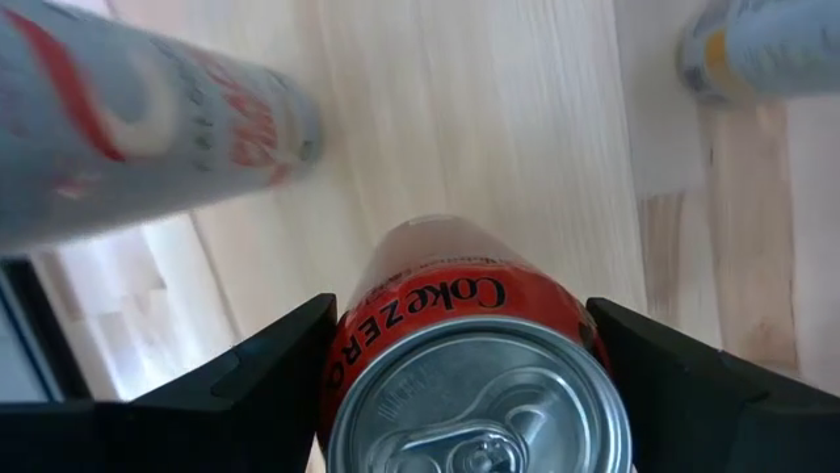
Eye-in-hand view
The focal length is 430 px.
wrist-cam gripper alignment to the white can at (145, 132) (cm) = 7.3 to the left, 4.6 up
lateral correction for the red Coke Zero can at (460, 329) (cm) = 0.4 to the left
